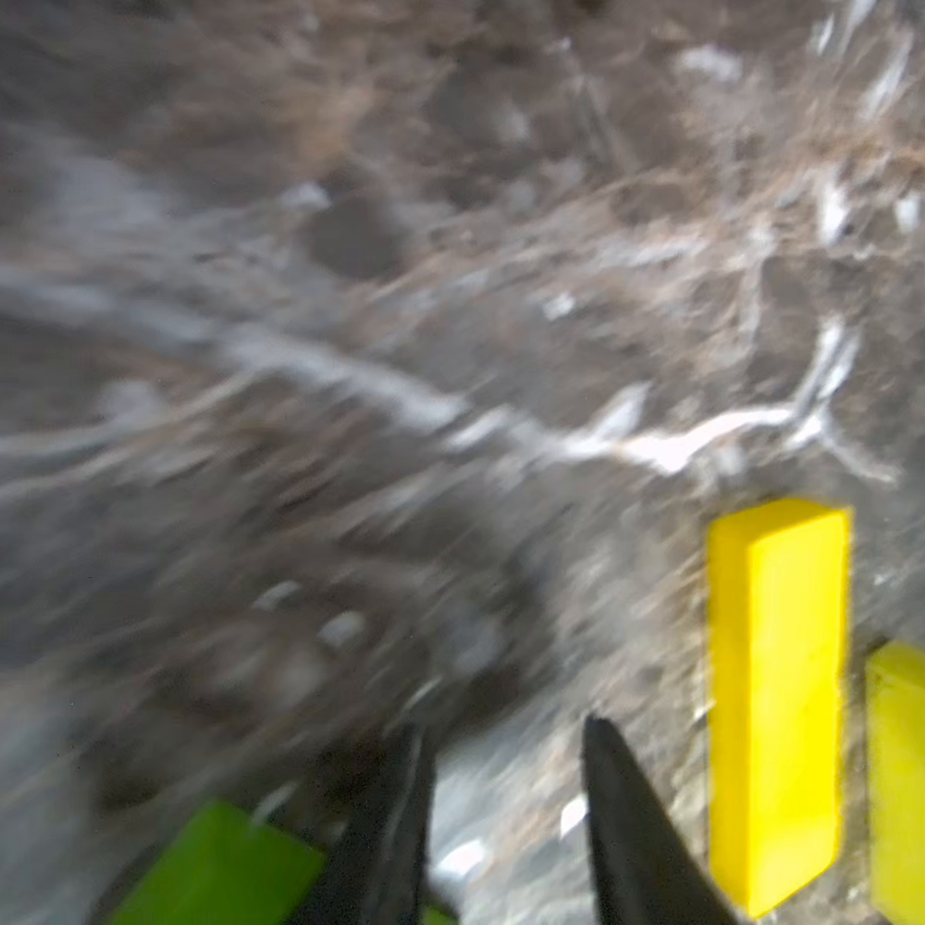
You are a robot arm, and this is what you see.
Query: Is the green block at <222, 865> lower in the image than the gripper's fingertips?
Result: yes
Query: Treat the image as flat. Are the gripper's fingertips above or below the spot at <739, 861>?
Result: above
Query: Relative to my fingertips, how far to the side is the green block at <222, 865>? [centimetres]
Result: left by 4.0 centimetres
